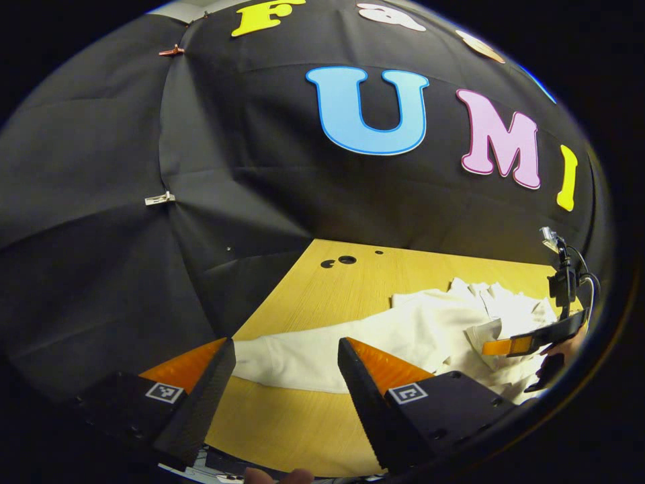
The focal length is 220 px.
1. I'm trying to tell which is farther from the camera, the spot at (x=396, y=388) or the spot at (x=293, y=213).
the spot at (x=293, y=213)
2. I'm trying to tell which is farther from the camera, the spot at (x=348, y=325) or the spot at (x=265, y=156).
the spot at (x=265, y=156)
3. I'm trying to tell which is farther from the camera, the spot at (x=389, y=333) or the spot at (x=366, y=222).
the spot at (x=366, y=222)
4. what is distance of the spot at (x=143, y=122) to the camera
0.364 meters
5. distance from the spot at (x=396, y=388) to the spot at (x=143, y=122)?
0.773 meters
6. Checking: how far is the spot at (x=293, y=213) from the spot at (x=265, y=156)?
0.231 meters
